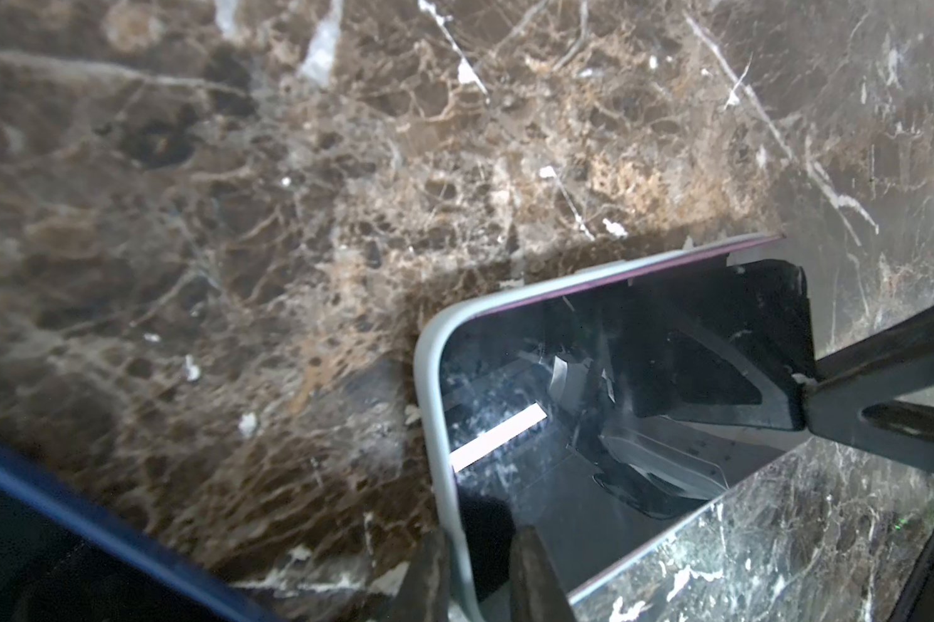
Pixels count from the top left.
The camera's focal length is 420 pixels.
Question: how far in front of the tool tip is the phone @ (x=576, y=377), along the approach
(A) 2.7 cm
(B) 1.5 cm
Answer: (A) 2.7 cm

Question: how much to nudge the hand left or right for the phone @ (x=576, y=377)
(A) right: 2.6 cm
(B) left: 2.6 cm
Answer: (A) right: 2.6 cm

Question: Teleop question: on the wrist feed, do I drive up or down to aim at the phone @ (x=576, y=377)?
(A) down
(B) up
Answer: (B) up

